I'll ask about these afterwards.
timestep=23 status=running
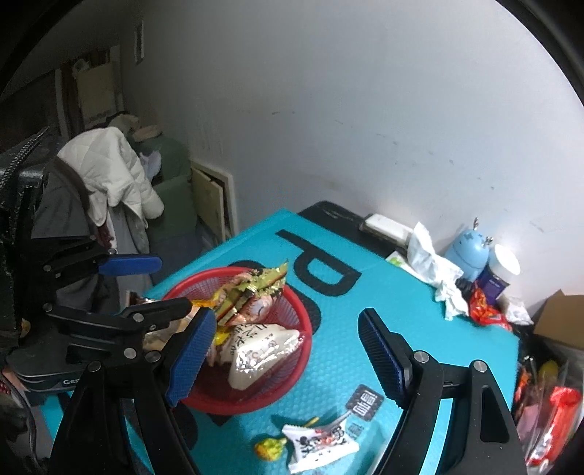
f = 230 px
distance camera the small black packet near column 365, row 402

20.8cm

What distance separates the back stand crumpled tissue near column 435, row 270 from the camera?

32.7cm

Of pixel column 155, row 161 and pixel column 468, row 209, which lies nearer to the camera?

pixel column 468, row 209

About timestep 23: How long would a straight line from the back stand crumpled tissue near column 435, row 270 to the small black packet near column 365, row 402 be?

24.7cm

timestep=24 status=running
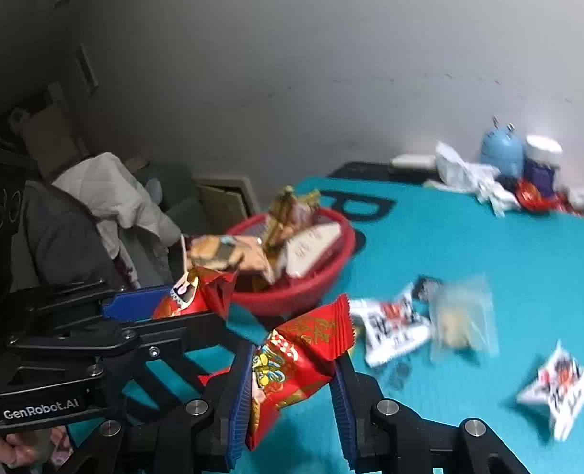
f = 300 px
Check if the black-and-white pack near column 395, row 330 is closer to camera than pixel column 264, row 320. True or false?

true

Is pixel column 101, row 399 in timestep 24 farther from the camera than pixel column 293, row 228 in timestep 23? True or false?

false

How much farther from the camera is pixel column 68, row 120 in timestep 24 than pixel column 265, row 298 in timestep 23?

202.3cm

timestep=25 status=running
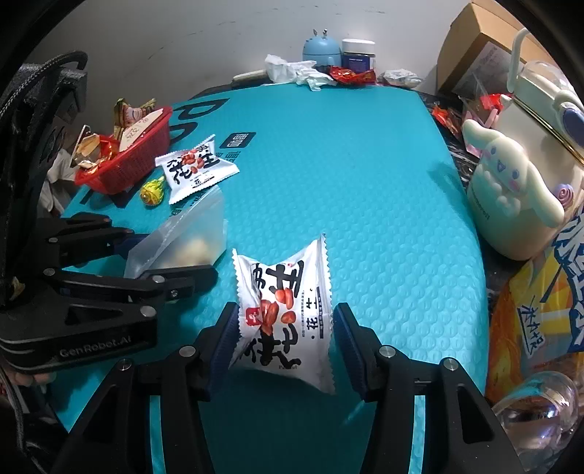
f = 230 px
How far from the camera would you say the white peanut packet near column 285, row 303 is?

10.7cm

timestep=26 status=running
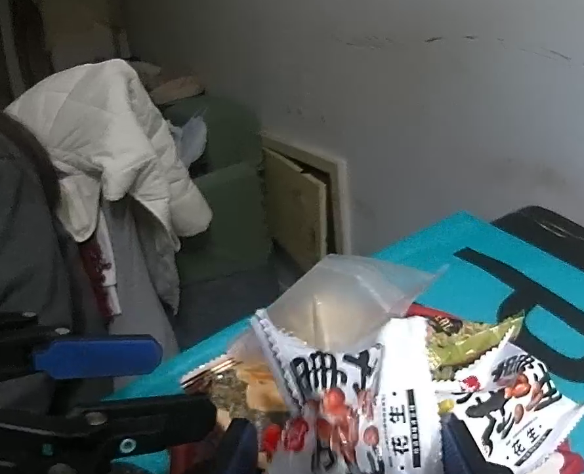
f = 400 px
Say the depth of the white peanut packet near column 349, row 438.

9.7cm

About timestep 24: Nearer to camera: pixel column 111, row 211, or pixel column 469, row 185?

pixel column 469, row 185

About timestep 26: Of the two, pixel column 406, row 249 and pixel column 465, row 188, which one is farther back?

pixel column 465, row 188

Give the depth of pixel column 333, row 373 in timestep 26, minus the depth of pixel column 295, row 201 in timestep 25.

-6.8cm

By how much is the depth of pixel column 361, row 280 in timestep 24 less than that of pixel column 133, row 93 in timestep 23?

109.1cm

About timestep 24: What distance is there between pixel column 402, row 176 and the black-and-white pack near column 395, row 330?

38.1cm

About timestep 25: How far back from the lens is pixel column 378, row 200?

16.2cm

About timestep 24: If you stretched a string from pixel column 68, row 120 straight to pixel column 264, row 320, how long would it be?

326.7cm

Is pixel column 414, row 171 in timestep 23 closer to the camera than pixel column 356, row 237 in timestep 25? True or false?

false

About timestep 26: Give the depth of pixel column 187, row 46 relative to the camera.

152.0cm

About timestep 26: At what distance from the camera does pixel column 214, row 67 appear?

132.7cm

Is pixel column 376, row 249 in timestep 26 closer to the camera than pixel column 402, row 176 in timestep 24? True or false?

false

